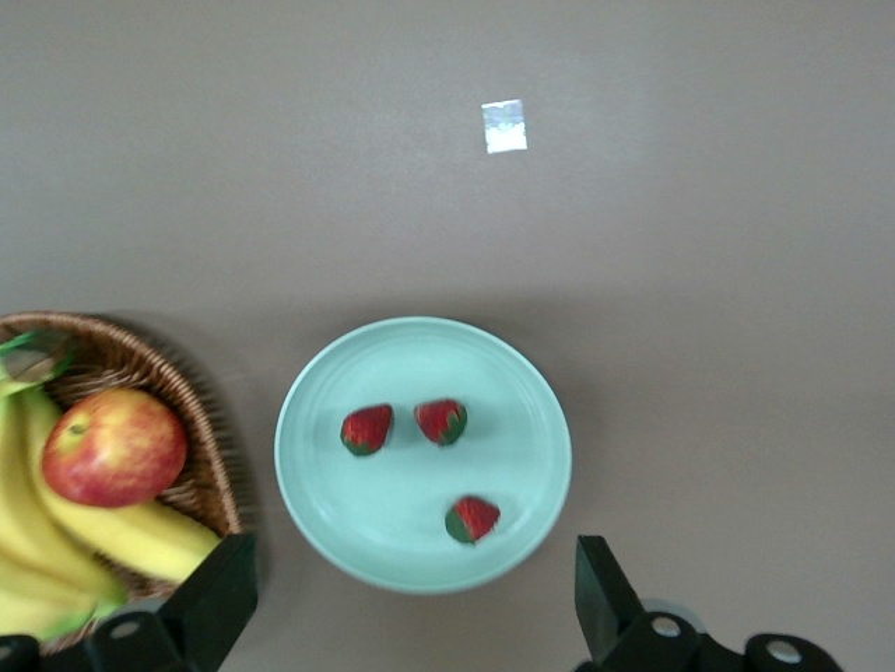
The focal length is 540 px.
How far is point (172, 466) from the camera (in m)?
0.344
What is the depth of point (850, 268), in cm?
35.1
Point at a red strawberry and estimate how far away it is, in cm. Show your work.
Pixel: (365, 427)
Opposite edges: (341, 430), (389, 430)
Size in pixels = 389 - 341 = 48 px
Physical size: about 3.1 cm
Distance from the camera = focal length * physical size / size in pixels = 540 * 3.1 / 48 = 34.9 cm
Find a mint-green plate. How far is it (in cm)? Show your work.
Pixel: (371, 511)
Opposite edges: (276, 455), (569, 455)
Size in pixels = 569 - 276 = 293 px
Physical size: about 19.7 cm
Distance from the camera = focal length * physical size / size in pixels = 540 * 19.7 / 293 = 36.3 cm
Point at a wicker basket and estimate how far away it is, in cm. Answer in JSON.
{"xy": [116, 356], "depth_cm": 35.7}
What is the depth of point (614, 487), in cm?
39.0
